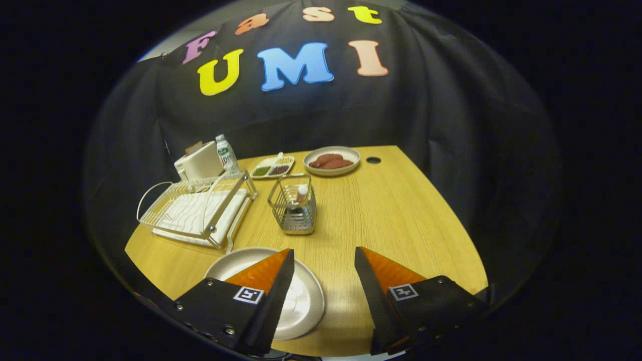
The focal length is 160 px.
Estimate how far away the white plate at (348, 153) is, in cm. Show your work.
Real span ≈ 20.1 cm
Edges: (303, 160), (359, 160)
Span in the image = 359 - 303 = 56 px
Depth = focal length × real span / span in the image = 160 × 20.1 / 56 = 57.4 cm
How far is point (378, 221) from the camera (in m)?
0.319
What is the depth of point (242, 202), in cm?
41.6
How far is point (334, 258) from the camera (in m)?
0.262
